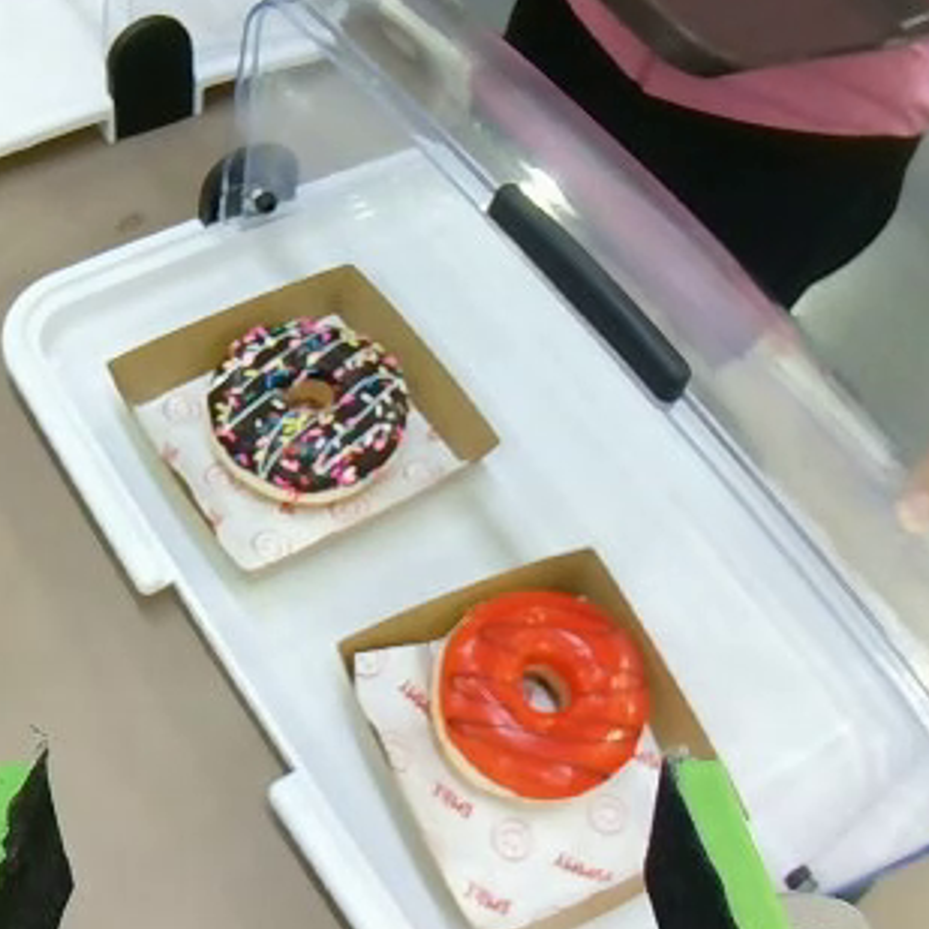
the sprinkled donut at 308,398 width estimate = 3.6 inches
the red donut at 554,738 distance from viewpoint = 16.7 inches
